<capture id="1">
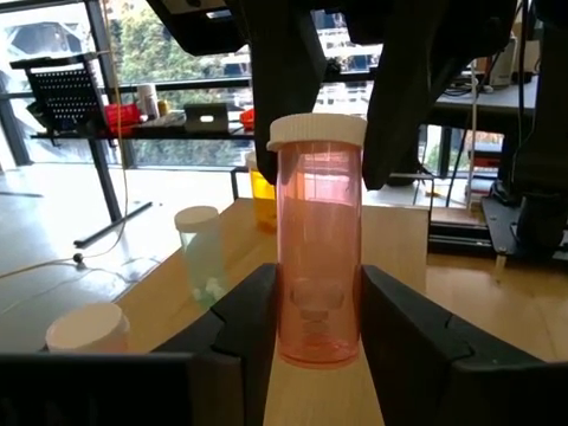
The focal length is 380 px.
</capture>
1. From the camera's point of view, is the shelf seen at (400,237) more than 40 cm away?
No.
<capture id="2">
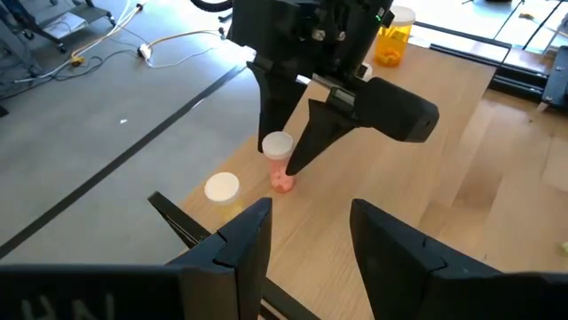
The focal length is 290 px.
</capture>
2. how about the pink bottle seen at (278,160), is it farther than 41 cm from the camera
No.
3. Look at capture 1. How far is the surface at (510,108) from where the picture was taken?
From where the picture was taken, the surface at (510,108) is about 80.5 cm away.
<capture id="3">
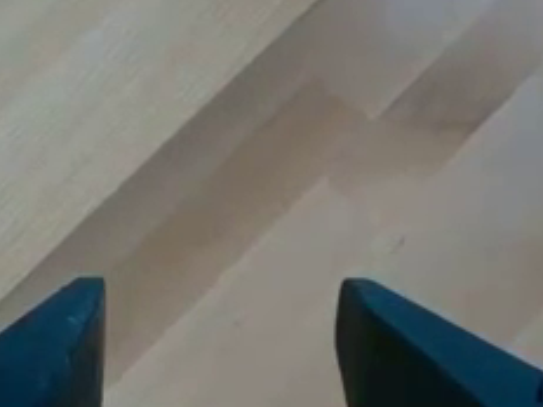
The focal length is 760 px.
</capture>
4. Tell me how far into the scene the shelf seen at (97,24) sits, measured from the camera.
The range from the camera to the shelf seen at (97,24) is 32.5 cm.
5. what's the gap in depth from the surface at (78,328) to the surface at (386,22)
Along the optical axis, the surface at (386,22) is offset behind the surface at (78,328) by 41.9 cm.
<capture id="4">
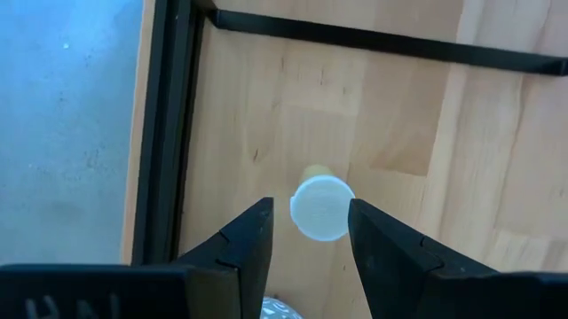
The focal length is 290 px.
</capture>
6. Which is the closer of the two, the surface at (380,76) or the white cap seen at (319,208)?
Looking at the surface at (380,76) and the white cap seen at (319,208), what sits nearer the lens is the white cap seen at (319,208).
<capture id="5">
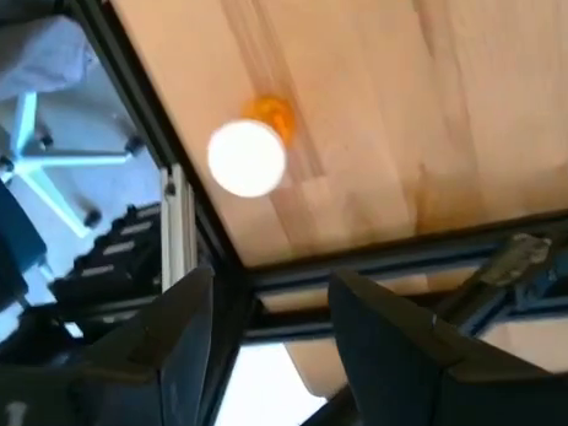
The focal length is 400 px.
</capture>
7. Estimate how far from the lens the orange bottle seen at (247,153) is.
From the lens, the orange bottle seen at (247,153) is about 21.5 cm away.
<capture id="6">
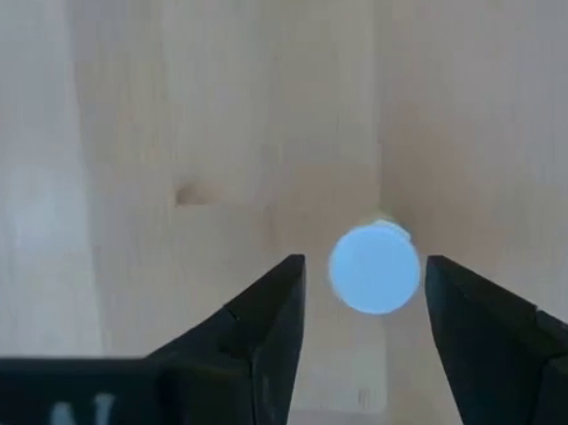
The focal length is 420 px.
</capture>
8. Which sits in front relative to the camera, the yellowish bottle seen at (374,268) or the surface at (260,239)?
Between the yellowish bottle seen at (374,268) and the surface at (260,239), the one that comes first in depth is the yellowish bottle seen at (374,268).
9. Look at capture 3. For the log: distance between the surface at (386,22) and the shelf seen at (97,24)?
The vector from the surface at (386,22) to the shelf seen at (97,24) has a length of 23.8 cm.
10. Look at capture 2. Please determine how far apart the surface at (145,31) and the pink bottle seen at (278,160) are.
The surface at (145,31) and the pink bottle seen at (278,160) sit about 324.1 cm from each other.
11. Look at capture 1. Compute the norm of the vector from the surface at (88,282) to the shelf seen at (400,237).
The estimated distance from the shelf seen at (400,237) to the surface at (88,282) is 231.7 cm.
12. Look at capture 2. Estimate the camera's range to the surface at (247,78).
The picture puts the surface at (247,78) at a depth of 219.5 cm.
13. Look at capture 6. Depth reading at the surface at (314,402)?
Seen from the camera, the surface at (314,402) lies at a depth of 19.3 cm.
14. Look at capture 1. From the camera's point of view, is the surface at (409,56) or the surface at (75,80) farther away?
Of the pair the surface at (75,80) and the surface at (409,56), the one farther out is the surface at (75,80).
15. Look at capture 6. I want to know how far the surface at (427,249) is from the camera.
The distance from the camera to the surface at (427,249) is 17.2 cm.
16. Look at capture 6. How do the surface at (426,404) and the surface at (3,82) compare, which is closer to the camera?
The nearer to the camera, of the surface at (426,404) and the surface at (3,82), is the surface at (426,404).
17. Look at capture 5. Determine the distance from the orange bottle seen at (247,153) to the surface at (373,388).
The direct distance between the orange bottle seen at (247,153) and the surface at (373,388) works out to 15.2 cm.
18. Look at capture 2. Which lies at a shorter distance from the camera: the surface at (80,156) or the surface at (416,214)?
In the depth comparison of the surface at (80,156) and the surface at (416,214), the closer one is the surface at (416,214).
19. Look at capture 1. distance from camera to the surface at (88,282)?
In camera coordinates, the surface at (88,282) has a depth of 223.2 cm.
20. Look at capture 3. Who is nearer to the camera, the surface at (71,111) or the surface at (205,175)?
Checking the surface at (71,111) against the surface at (205,175), the one with less depth is the surface at (71,111).
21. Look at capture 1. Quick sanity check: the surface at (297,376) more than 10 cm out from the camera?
Yes.
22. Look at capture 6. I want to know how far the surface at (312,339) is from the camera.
The distance between the camera and the surface at (312,339) comes out to 19.0 cm.
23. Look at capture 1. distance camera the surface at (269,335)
Measured from the camera, the surface at (269,335) is 8.4 cm away.
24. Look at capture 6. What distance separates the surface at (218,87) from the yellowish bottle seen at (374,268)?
The vector from the surface at (218,87) to the yellowish bottle seen at (374,268) has a length of 11.5 cm.
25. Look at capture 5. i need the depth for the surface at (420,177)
The surface at (420,177) is at a depth of 27.6 cm.
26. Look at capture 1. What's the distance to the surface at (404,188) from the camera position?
The distance from the camera to the surface at (404,188) is 307.2 cm.
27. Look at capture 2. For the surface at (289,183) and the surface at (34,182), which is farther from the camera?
Seen from the camera, of the surface at (289,183) and the surface at (34,182) the further one is the surface at (34,182).
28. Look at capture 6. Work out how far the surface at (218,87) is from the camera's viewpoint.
By my estimate, the surface at (218,87) is 18.7 cm from the camera.
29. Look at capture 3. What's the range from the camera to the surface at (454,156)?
Relative to the camera, the surface at (454,156) sits at a depth of 48.3 cm.
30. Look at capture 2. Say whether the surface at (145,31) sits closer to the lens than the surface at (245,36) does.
No.
